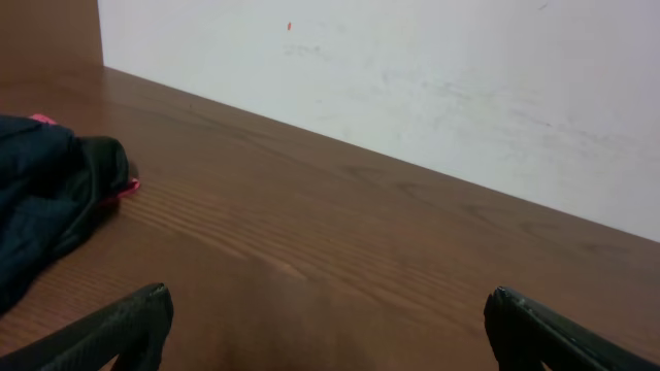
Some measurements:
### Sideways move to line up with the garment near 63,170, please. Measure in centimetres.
left: 24.2

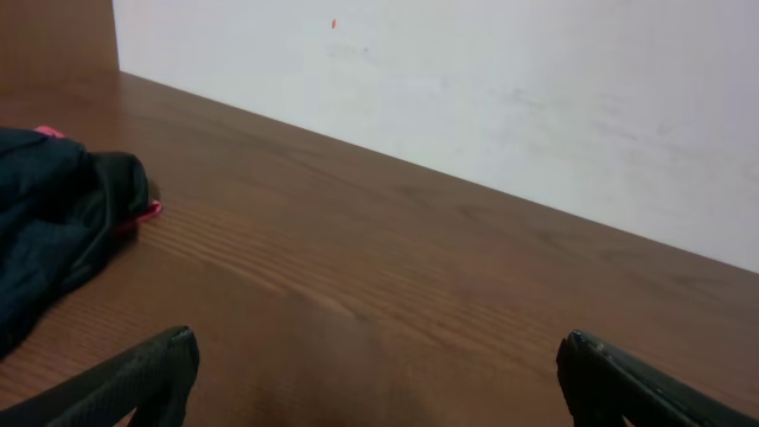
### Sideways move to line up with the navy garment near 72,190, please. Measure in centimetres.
left: 24.0

